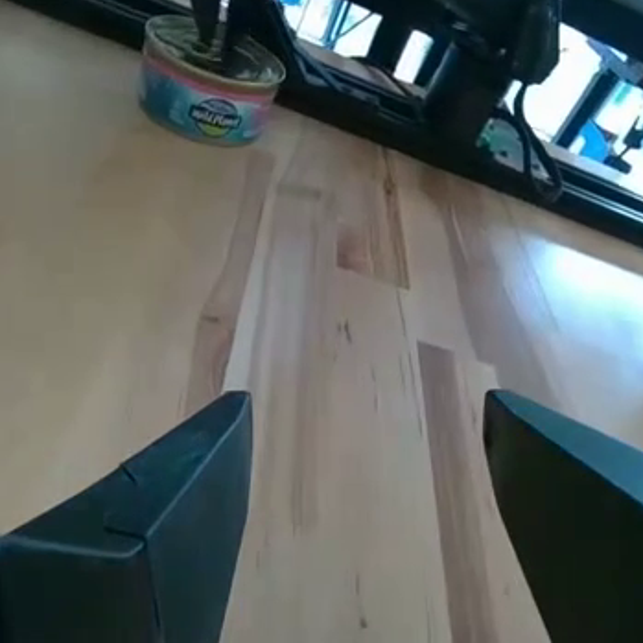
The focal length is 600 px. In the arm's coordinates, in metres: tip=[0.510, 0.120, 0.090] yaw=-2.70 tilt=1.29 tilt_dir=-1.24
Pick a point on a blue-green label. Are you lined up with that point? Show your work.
Blue-green label: pixel (210, 93)
Spot straight below the gripper: (235, 636)
Gap right in the picture ≈ -0.058 m
Gap up in the picture ≈ 0.275 m
Picture right, in the arm's axes = (cos(yaw), sin(yaw)) = (cos(-2.70), sin(-2.70)) = (-0.904, -0.427)
Picture up, in the arm's axes = (-sin(yaw), cos(yaw)) = (0.427, -0.904)
Move = gap right × picture right + gap up × picture up = -0.058 × (-0.904, -0.427) + 0.275 × (0.427, -0.904) = (0.170, -0.224) m
Goal = tip + move = (0.510, 0.120) + (0.170, -0.224) = (0.680, -0.104) m
Distance to move = √(0.170² + (-0.224)²) = 0.281 m
Lined up (within 0.02 m)? 0.281 ≥ 0.02, so no
